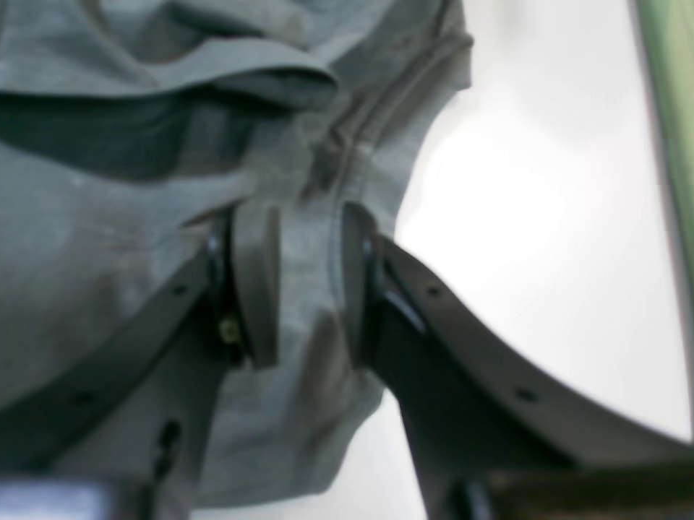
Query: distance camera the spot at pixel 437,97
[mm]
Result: 181 mm
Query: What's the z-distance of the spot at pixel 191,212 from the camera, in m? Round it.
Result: 0.13 m
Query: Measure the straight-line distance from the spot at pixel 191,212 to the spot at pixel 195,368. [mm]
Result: 72 mm
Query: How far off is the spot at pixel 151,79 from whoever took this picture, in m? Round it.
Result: 0.13 m
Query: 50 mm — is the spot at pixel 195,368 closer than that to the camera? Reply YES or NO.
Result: NO
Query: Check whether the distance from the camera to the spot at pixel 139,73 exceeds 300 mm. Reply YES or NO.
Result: NO
